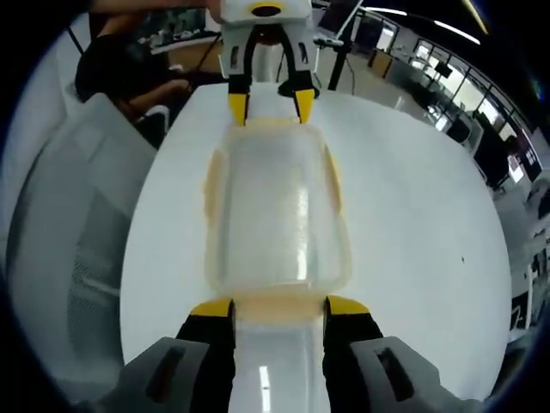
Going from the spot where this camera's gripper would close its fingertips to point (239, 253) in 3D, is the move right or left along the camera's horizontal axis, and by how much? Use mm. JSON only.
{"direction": "left", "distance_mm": 47}

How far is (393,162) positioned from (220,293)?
37.5 cm

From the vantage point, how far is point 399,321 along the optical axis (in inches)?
6.74

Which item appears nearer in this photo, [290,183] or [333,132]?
[290,183]

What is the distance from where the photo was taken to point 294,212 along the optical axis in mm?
187

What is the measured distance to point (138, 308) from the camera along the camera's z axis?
0.150 meters

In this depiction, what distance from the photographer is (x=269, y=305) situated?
108mm

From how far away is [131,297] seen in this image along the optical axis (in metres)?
0.154

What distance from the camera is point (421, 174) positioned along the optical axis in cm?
31.1

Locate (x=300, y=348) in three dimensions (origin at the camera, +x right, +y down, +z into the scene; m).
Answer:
(0.025, 0.148, 0.155)

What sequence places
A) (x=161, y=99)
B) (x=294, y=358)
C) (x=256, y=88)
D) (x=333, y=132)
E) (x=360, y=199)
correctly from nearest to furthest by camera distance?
(x=294, y=358)
(x=360, y=199)
(x=333, y=132)
(x=256, y=88)
(x=161, y=99)

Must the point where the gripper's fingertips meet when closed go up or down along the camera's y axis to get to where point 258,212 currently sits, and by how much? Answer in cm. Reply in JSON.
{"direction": "up", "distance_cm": 5.4}

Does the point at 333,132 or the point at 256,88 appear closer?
the point at 333,132

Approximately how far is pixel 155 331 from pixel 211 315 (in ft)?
0.490

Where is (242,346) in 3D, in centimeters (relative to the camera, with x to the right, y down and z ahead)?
(-3.6, 14.2, 15.1)

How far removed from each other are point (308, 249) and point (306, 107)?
149mm

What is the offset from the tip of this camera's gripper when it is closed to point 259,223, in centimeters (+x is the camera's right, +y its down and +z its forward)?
(-2.9, -4.4, 5.0)

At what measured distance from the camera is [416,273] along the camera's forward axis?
205mm

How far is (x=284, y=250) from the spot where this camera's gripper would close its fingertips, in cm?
4.4

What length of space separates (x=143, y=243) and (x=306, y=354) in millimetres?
237

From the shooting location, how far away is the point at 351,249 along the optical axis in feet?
0.700

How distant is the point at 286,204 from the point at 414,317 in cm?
24.7

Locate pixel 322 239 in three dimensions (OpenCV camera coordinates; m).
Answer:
(0.047, 0.029, 0.183)

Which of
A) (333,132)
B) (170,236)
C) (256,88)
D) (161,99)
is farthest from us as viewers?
(161,99)

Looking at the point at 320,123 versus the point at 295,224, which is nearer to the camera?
the point at 295,224

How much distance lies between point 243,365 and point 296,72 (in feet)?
1.028

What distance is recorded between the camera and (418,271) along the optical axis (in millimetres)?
206
